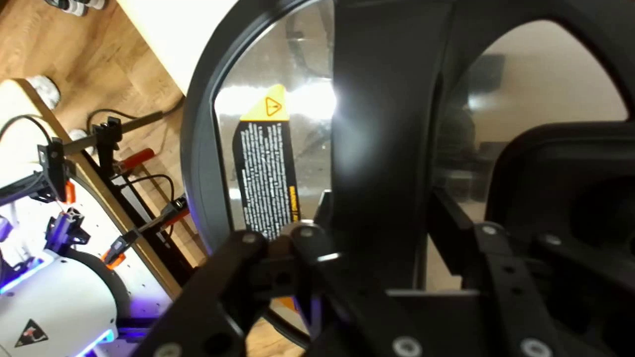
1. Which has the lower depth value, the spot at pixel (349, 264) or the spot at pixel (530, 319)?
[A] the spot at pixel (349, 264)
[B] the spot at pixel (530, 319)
B
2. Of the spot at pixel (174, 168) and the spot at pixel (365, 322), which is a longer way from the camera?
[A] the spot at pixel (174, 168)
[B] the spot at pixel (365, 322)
A
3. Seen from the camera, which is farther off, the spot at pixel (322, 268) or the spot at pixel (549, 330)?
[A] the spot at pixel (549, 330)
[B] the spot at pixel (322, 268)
B
